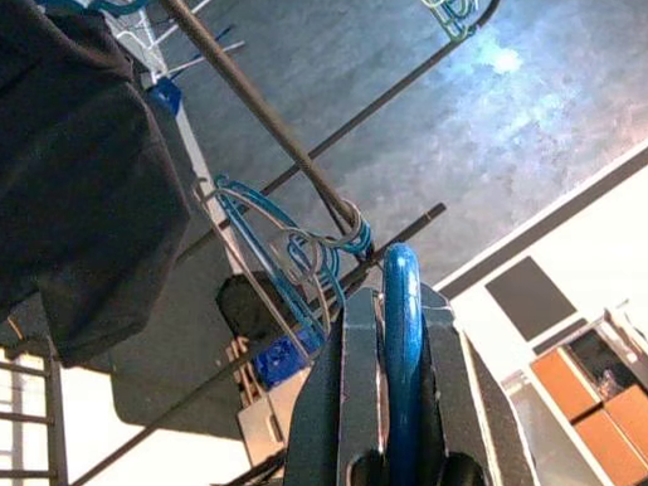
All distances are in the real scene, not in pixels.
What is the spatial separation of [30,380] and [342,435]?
1.40m

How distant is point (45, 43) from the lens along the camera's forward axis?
322mm

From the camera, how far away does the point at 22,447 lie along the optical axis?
1.11 metres

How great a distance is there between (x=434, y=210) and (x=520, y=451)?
784 mm

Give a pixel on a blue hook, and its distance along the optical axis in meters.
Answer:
(400, 335), 0.081 meters

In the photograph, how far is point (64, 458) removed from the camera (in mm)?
1142

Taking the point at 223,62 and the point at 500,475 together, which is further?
the point at 223,62

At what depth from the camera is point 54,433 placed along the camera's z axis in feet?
3.84

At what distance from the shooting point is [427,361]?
0.08 m

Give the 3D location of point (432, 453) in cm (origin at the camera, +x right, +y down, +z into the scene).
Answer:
(1.5, 2.9, 7.0)

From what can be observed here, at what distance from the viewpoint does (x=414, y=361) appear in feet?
0.26

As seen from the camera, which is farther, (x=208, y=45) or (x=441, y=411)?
(x=208, y=45)

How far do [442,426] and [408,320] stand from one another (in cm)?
1.8

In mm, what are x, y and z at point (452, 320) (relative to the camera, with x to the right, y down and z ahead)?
(23, 14, 92)

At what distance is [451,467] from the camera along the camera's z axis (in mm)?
67

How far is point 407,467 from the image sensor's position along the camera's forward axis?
73 millimetres

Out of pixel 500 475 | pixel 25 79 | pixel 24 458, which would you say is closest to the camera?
pixel 500 475
